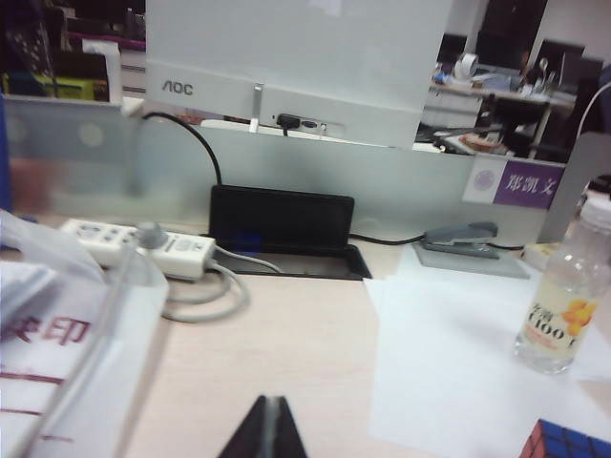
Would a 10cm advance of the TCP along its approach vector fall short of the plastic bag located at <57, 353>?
Yes
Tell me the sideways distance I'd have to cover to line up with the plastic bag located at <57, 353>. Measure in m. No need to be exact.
Left: 0.21m
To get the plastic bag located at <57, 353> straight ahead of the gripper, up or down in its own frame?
Down
